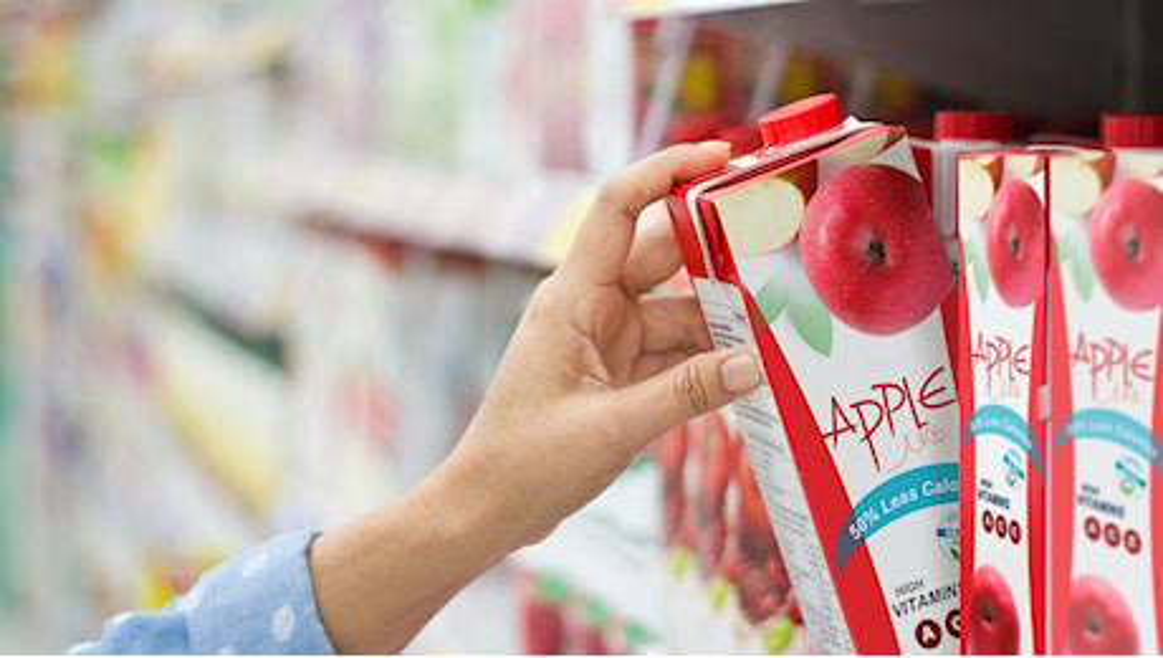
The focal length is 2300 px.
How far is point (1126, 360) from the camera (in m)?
0.718
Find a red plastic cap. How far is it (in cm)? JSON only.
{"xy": [800, 120], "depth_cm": 81.1}
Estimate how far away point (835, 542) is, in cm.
81.5
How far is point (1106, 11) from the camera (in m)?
1.016
